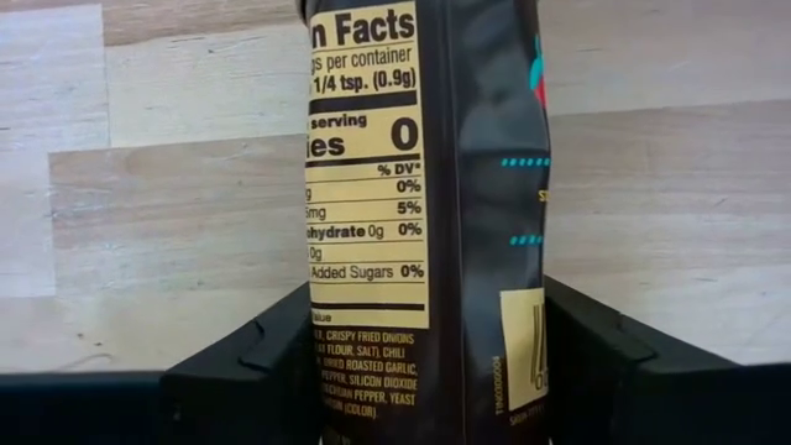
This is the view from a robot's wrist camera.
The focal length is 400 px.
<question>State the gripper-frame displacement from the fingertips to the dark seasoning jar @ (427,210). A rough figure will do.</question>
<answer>Go 0.00 metres left, 0.03 metres up and 0.03 metres back.</answer>
